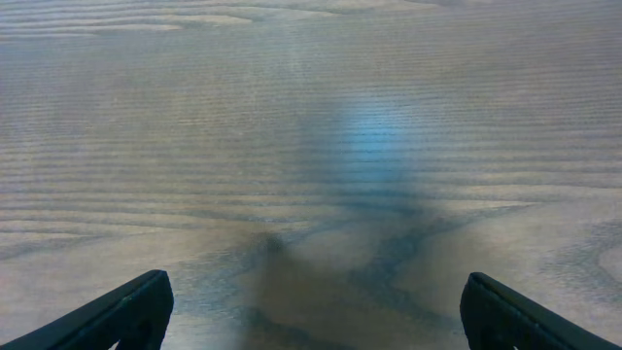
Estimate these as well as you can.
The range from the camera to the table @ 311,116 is 0.217 m.
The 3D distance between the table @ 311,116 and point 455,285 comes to 0.134 m.
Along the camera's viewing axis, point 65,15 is 0.285 m out.
